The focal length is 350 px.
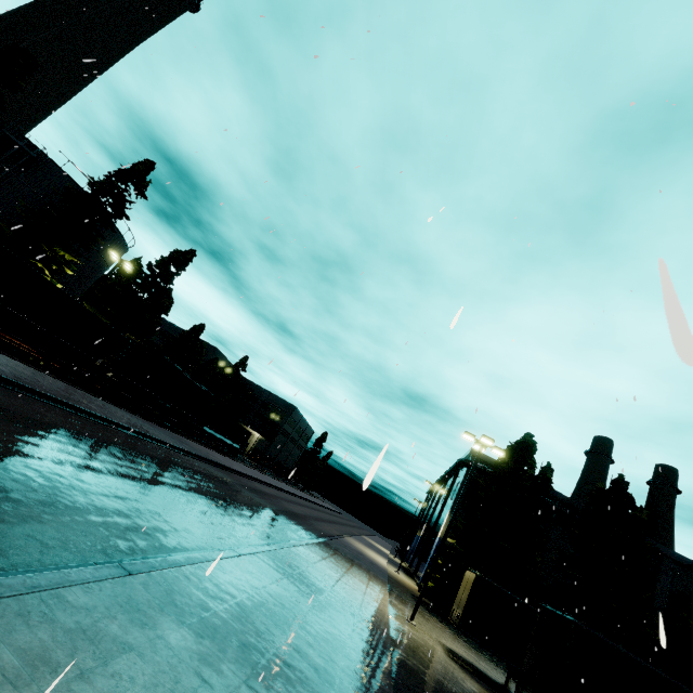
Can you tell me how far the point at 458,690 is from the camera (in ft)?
37.6

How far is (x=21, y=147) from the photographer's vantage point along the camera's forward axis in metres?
29.1

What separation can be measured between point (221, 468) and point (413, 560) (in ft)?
129

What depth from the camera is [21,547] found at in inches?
210

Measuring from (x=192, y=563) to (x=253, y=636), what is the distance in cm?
223

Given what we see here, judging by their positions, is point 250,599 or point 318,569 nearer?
point 250,599

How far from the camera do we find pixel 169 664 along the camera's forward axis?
4477 millimetres

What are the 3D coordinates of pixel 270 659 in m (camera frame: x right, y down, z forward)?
(-1.32, 5.42, 5.99)

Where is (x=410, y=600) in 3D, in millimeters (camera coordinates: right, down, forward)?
(4454, 17553, 23953)

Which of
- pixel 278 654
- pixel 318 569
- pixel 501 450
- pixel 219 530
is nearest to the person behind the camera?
pixel 278 654

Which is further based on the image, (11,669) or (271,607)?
(271,607)

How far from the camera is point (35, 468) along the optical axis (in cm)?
825

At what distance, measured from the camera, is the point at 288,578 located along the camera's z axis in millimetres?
11047

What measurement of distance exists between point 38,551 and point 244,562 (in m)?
5.69

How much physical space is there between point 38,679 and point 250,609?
486 cm

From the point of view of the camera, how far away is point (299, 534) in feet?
74.3

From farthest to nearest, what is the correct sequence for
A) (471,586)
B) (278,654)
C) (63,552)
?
(471,586) → (278,654) → (63,552)

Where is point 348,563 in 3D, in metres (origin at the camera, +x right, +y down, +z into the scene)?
(0.10, 13.38, 21.36)

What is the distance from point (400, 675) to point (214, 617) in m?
6.77

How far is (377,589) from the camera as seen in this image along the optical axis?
18.9 m

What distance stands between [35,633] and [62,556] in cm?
248

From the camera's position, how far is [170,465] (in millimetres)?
18531

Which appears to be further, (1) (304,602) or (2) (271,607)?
(1) (304,602)
